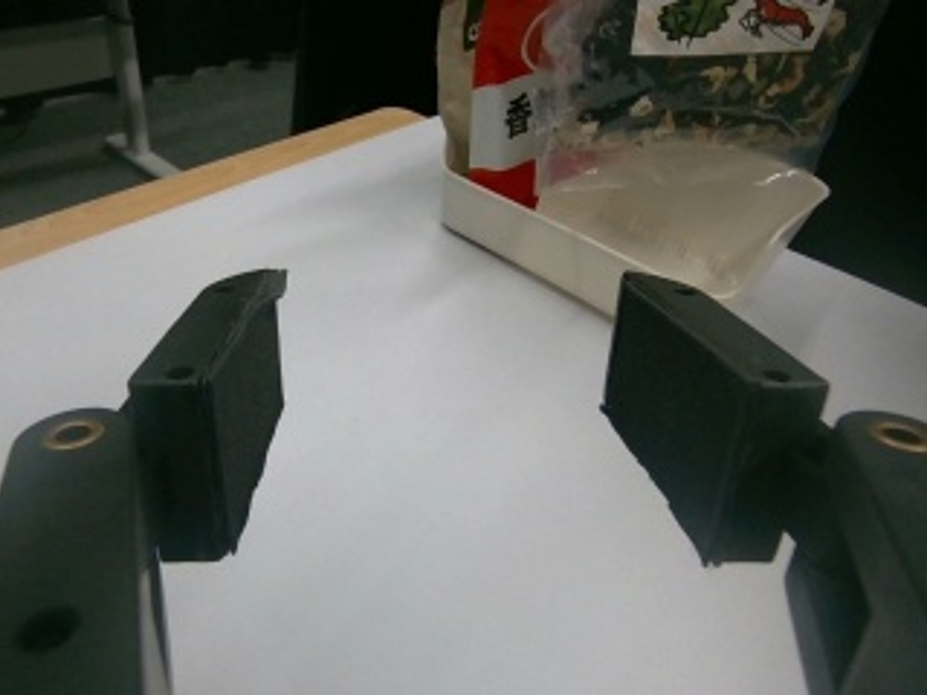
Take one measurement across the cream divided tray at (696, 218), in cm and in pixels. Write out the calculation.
Physical size ≈ 20.5 cm
Edges: (479, 246), (802, 217)
Apparent size = √((802 − 479)² + (246 − 217)²) = 324 px
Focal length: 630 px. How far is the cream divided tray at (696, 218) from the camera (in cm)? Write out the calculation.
Depth = focal length × physical size / apparent size = 630 × 20.5 / 324 = 39.9 cm
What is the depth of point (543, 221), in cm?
41.2
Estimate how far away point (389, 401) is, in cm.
34.0
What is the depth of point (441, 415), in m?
0.337
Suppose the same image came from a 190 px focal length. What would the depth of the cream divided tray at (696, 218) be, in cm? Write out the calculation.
Depth = focal length × physical size / apparent size = 190 × 20.5 / 324 = 12.0 cm
